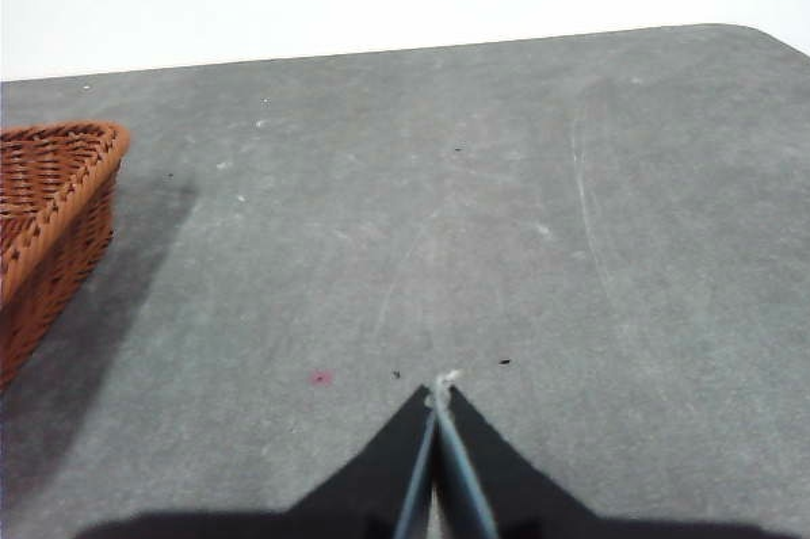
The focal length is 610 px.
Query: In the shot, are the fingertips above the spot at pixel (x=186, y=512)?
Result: Yes.
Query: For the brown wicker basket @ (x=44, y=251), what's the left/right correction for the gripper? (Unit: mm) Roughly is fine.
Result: Left 187 millimeters.
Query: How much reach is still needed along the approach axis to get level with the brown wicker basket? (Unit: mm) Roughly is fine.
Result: 157 millimeters.
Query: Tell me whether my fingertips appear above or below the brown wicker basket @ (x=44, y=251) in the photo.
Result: Below.
